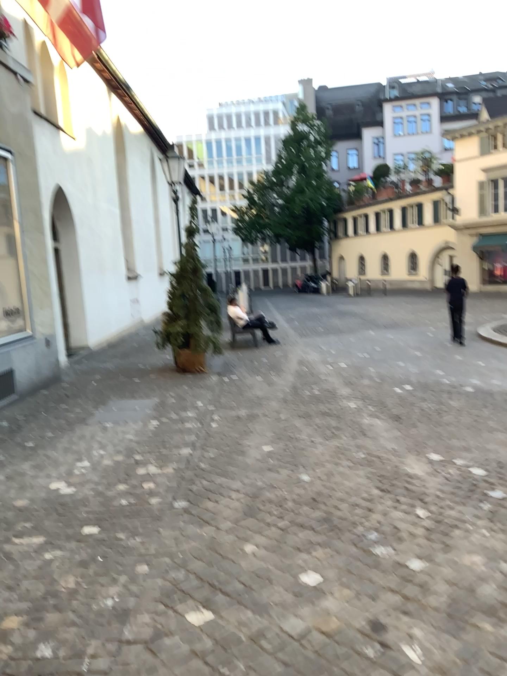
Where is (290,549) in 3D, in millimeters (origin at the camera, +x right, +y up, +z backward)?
(215, -1236, -3176)

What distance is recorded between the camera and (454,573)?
2.76m

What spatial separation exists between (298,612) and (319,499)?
140 centimetres

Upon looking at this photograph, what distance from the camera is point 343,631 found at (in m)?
2.36

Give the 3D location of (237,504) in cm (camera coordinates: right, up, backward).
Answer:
(-10, -121, -393)

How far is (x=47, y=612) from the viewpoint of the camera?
8.68 feet

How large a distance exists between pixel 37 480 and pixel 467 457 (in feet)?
11.6

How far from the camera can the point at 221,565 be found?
119 inches

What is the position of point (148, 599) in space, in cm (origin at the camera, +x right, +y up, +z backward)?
(-51, -130, -272)

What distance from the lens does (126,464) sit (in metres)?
4.98

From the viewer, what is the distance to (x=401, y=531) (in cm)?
329

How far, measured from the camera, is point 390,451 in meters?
4.79

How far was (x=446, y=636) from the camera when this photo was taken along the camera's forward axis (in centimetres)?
227

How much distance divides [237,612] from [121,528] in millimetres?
1311

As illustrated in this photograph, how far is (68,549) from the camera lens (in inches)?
132
